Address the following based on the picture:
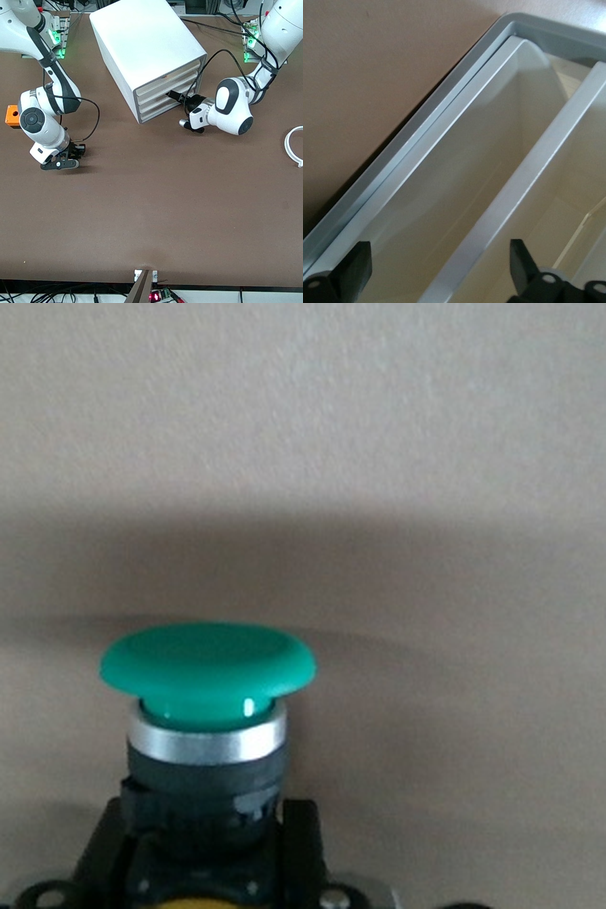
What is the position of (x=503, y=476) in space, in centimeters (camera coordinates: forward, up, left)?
(15.4, 2.7, -4.1)

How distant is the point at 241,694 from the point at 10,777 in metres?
0.07

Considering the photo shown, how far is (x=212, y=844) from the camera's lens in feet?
0.45

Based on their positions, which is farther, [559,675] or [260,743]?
[559,675]

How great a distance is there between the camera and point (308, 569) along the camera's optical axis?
0.16 m

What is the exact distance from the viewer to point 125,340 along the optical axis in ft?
0.49

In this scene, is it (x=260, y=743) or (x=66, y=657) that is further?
(x=66, y=657)

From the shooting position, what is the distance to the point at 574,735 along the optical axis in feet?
0.54

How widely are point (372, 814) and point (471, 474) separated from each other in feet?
0.25

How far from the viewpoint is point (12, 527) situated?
15.5 cm

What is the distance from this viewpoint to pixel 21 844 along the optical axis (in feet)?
0.56

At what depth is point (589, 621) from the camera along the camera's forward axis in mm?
160

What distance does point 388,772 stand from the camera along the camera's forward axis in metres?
0.17

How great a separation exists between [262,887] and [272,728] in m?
0.03

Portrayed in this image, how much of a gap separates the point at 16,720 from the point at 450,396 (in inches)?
4.62

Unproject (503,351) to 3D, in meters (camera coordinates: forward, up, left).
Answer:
(0.149, 0.051, -0.040)

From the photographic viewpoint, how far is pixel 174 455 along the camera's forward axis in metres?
0.15

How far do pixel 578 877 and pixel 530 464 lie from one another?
93mm

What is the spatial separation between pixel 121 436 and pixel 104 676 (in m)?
0.05

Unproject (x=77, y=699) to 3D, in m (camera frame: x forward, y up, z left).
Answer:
(0.163, -0.021, 0.050)
